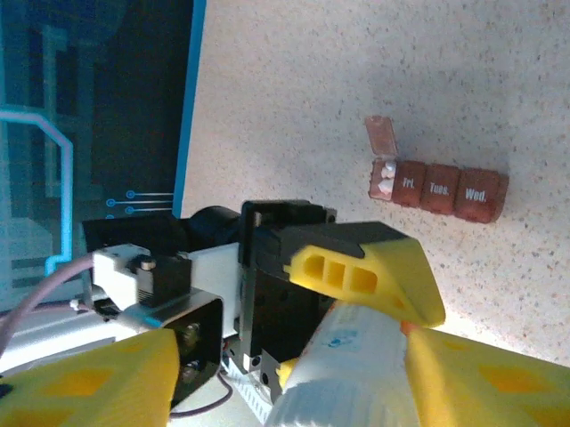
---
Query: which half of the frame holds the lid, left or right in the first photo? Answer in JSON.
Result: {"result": "right"}
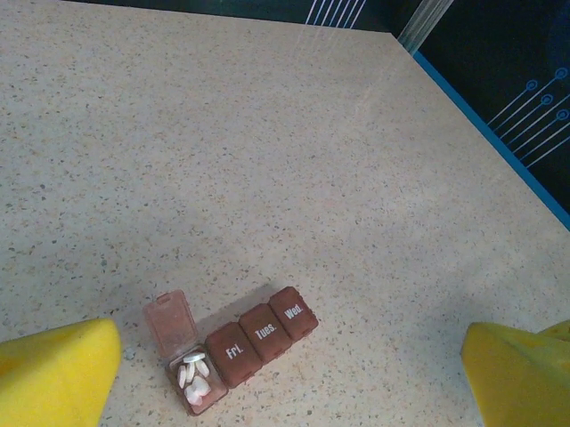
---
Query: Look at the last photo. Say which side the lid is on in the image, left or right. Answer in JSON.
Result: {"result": "left"}
